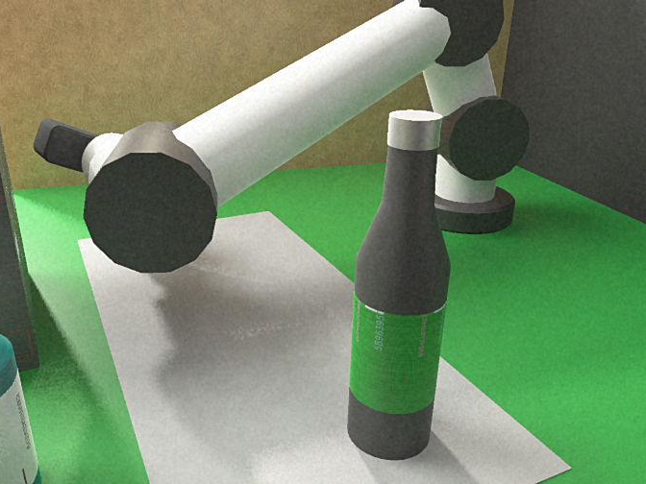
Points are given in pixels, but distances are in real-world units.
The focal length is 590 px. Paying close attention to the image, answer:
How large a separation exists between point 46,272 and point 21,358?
195 millimetres

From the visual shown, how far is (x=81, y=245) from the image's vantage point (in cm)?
72.2

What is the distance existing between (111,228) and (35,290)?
21.2 cm

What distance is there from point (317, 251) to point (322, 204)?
17.2 centimetres

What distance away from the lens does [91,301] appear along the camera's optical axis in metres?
0.60

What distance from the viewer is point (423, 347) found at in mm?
374

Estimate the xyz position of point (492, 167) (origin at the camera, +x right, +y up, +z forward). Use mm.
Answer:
(216, 95, 763)

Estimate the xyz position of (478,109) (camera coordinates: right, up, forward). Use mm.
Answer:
(189, 162, 729)

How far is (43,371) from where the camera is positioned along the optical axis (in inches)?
19.17

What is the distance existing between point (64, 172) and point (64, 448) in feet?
2.05

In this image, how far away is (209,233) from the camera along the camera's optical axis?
1.577 feet

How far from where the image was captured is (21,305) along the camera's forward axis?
1.524ft

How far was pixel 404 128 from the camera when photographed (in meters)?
0.33

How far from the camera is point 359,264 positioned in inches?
14.64

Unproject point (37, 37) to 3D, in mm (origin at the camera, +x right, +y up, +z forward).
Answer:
(-417, 299, 843)

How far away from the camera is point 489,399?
18.61 inches
